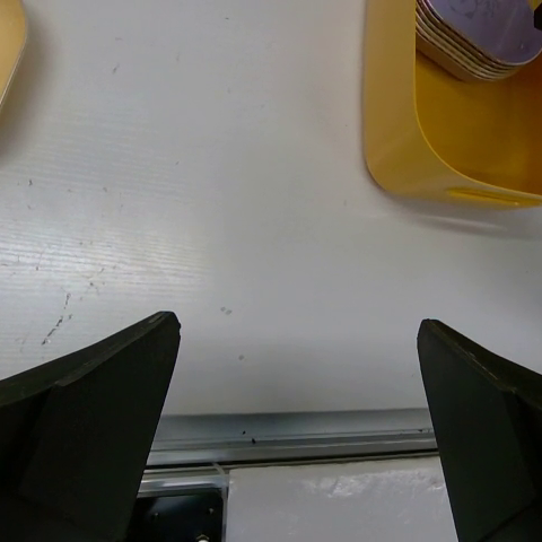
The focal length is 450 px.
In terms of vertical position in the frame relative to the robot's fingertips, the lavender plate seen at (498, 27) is further up.
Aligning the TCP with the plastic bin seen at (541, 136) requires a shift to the right.
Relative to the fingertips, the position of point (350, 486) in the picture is lower.
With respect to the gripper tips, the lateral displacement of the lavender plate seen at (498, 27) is 18.2 centimeters to the right.
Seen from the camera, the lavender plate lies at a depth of 42.5 centimeters.
